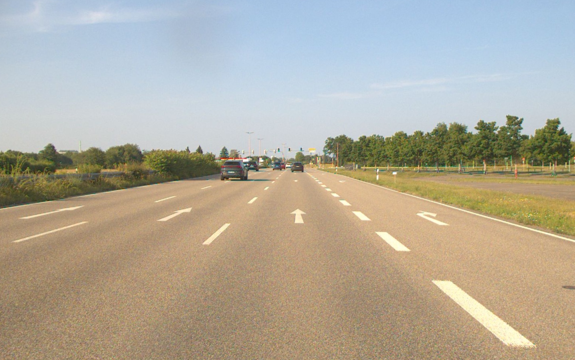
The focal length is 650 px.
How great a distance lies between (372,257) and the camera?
10636 millimetres

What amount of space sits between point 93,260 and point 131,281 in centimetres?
206

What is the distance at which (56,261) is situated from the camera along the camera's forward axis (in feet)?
32.5

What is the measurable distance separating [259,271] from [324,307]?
2410mm

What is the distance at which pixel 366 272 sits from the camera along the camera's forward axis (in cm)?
922

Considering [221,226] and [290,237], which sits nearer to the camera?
[290,237]

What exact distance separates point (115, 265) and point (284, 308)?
3673 millimetres

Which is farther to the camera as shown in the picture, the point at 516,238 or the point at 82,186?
the point at 82,186

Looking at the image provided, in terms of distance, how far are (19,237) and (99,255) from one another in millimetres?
3210

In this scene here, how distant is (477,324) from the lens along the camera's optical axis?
6.42 meters

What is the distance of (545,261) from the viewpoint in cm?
1040

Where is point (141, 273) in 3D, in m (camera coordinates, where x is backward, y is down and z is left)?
(-9.04, 1.22, 2.01)

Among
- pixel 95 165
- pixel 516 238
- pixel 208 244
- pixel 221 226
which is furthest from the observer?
pixel 95 165

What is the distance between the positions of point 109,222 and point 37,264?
6.67 metres

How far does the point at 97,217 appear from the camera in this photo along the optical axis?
17.4 meters

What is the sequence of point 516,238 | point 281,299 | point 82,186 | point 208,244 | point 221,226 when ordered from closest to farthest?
point 281,299
point 208,244
point 516,238
point 221,226
point 82,186

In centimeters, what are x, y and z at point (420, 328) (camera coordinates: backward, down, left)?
(-611, 134, -126)

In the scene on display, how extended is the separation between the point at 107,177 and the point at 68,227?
71.6 feet

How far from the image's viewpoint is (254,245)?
39.2 ft

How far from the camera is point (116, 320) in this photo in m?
6.39

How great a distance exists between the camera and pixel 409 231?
1475 cm

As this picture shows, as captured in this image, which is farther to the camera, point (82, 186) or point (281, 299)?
point (82, 186)

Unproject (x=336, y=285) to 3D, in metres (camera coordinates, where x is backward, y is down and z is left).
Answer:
(-8.22, 1.27, -0.62)
